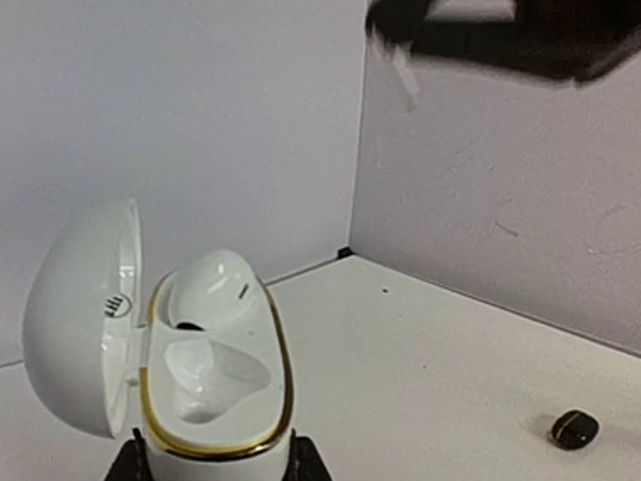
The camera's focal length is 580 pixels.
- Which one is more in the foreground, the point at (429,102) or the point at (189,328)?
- the point at (189,328)
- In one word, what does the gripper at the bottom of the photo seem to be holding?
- Case
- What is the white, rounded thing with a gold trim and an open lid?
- An earbud charging case
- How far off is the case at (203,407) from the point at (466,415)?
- 589 mm
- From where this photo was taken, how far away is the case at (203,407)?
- 82 mm
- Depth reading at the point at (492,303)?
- 944 mm
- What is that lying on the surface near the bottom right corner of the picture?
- It is a small, dark, shiny rounded object that looks like an earbud.
